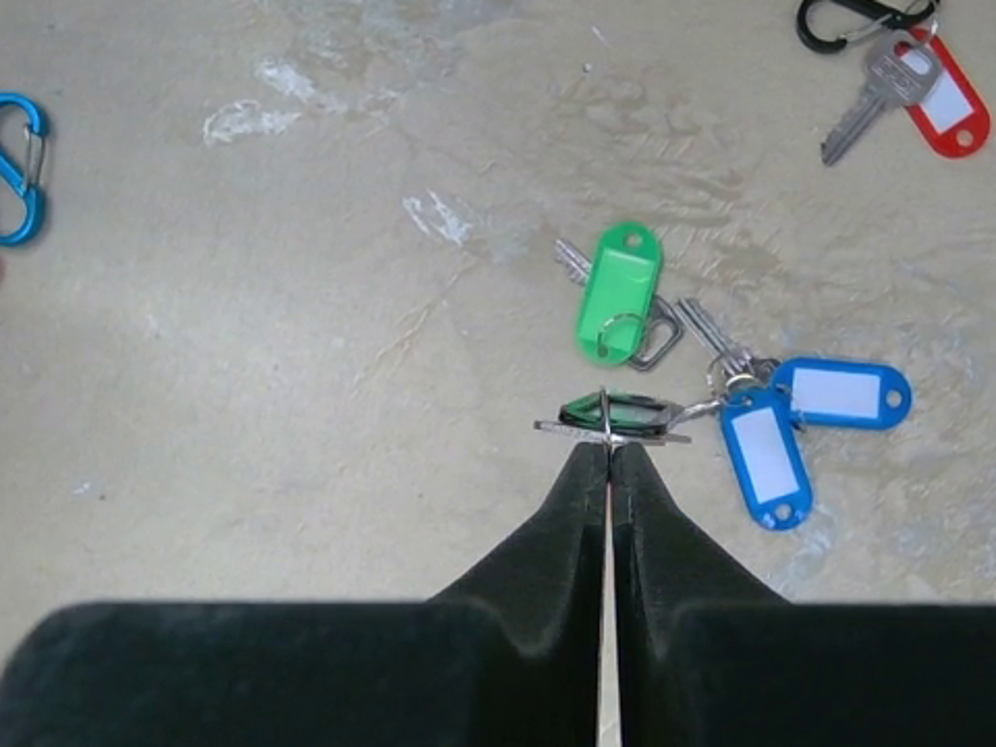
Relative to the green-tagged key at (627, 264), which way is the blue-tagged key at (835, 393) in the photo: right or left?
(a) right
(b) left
(a)
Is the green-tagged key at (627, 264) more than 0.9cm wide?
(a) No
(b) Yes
(b)
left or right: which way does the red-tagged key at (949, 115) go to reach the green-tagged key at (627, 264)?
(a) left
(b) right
(a)
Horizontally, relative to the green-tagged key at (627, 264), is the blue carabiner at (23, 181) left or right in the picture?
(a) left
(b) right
(a)
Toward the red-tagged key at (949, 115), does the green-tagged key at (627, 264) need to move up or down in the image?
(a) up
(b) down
(a)
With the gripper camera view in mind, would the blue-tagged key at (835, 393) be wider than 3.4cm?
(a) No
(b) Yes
(a)
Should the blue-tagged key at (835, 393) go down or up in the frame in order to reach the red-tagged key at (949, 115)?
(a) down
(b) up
(b)
